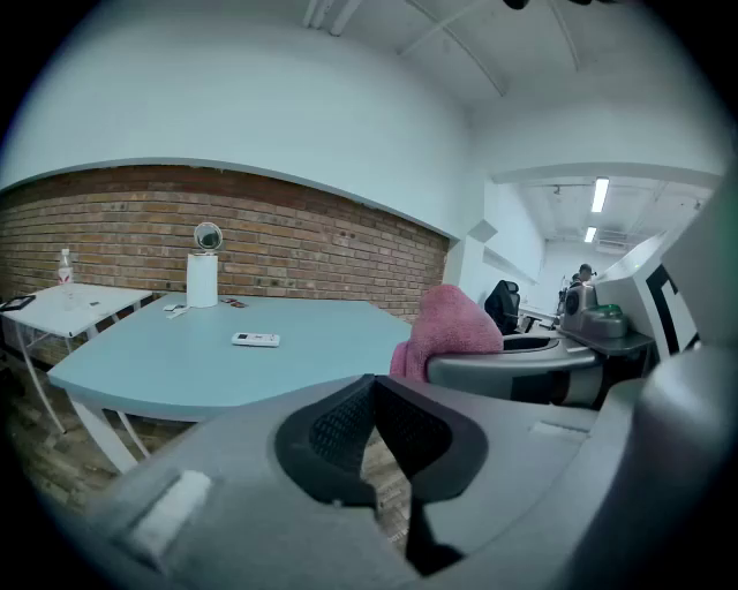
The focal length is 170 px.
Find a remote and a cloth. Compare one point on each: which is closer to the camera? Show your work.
Remote: pixel (255, 339), depth ≈ 41.3 cm
Cloth: pixel (452, 332), depth ≈ 11.0 cm
Compare the depths: 11.0 < 41.3
Closer to the camera: cloth
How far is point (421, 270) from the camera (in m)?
1.515
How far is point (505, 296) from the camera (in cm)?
201.3
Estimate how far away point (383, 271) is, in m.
1.301
